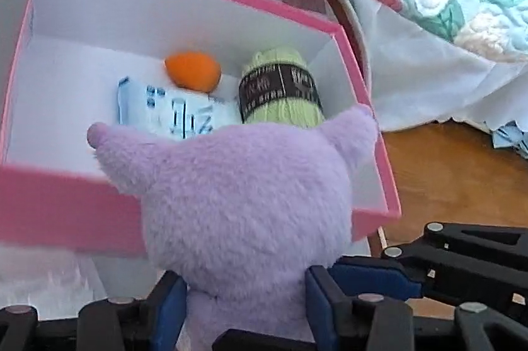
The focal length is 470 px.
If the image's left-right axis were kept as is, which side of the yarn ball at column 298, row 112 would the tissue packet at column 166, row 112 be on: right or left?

Left

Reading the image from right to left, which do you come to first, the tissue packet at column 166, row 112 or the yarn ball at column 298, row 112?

The yarn ball

